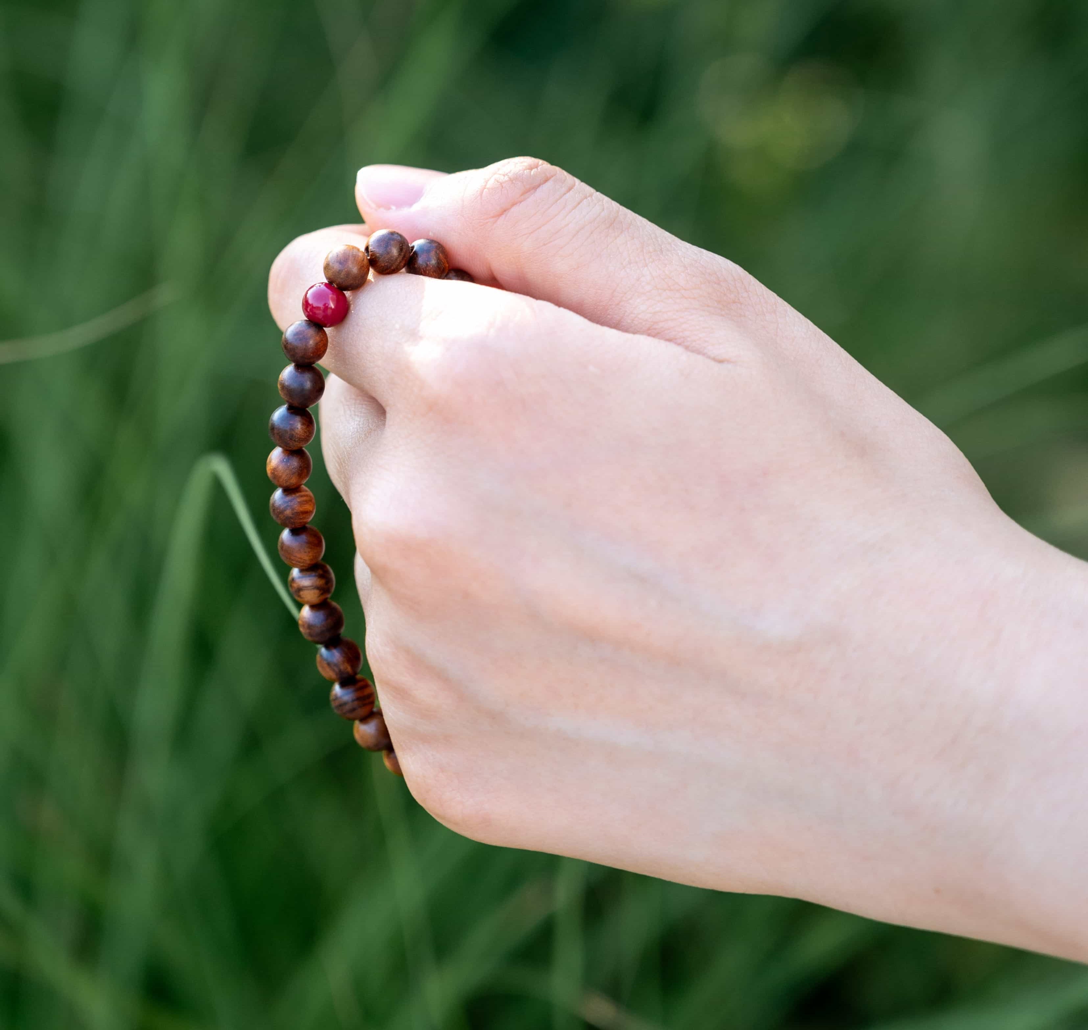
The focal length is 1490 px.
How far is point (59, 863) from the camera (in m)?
0.293
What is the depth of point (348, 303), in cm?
23.5
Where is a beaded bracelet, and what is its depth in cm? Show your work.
Location: (300, 464)
Opposite edges: (344, 247), (357, 738)
Apparent size = sqrt((357 - 344)**2 + (738 - 247)**2) = 491 px
Real size ~ 8.2 cm
Distance = focal length * real size / apparent size = 1490 * 8.2 / 491 = 24.9 cm
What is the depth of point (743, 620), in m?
0.219
